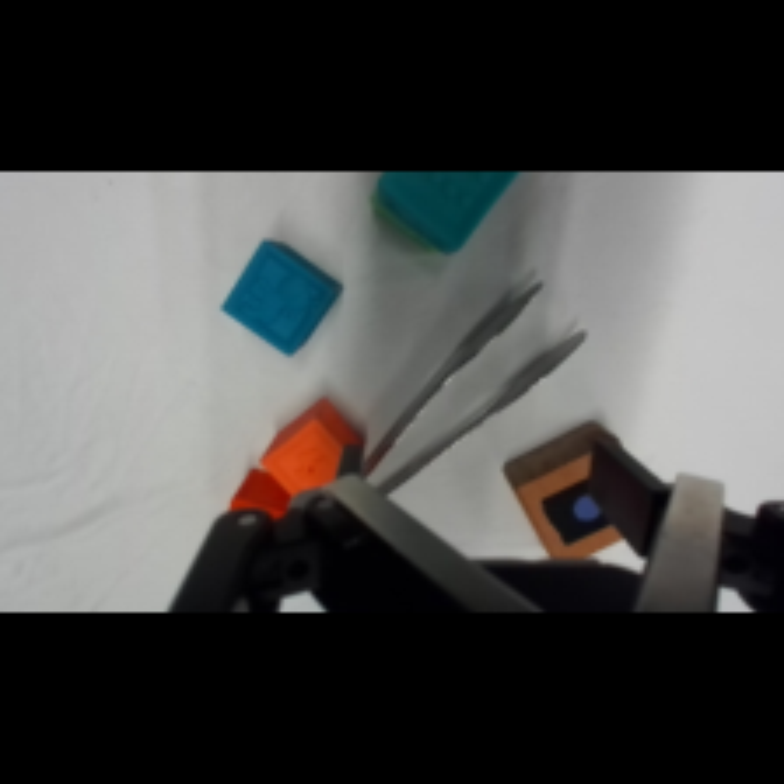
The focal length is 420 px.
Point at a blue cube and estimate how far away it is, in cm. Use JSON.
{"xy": [281, 295], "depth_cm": 28.0}
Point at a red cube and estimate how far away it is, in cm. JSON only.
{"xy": [253, 495], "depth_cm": 32.8}
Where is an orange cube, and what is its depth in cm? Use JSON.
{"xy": [316, 446], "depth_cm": 30.9}
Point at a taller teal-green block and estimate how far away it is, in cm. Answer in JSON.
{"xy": [442, 201], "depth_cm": 21.5}
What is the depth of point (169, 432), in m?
0.355
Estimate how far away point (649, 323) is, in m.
0.336
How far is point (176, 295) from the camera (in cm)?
32.6
